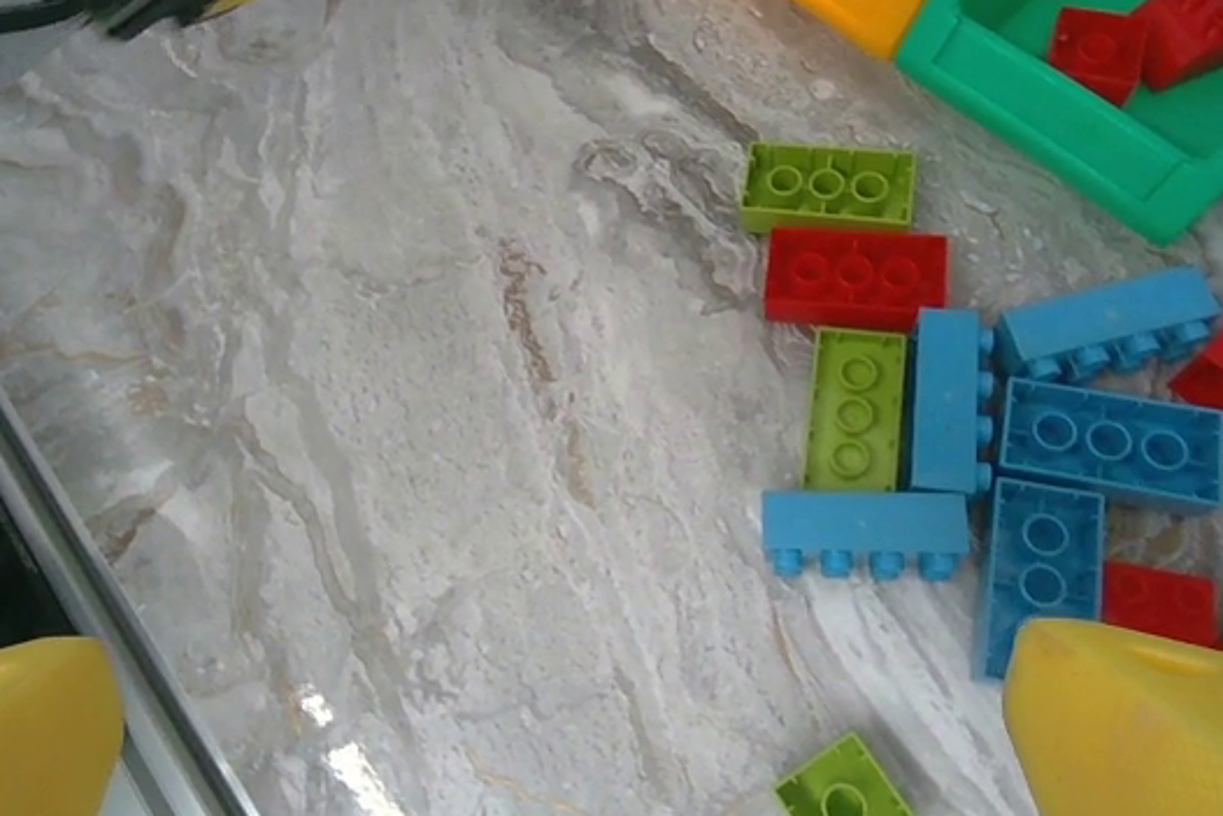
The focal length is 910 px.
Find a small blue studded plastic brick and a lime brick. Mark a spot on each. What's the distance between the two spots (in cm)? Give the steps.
Small blue studded plastic brick: at (1119, 445), depth ≈ 29.4 cm
Lime brick: at (798, 187), depth ≈ 35.4 cm
Gap across the image ≈ 12.9 cm
Depth gap = 35.4 - 29.4 = 6.0 cm
Distance = sqrt(gap across the image^2 + depth gap^2) = sqrt(12.9^2 + 6.0^2) = 14.2 cm
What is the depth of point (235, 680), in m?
0.352
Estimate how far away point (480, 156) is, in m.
0.422
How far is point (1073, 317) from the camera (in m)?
0.301
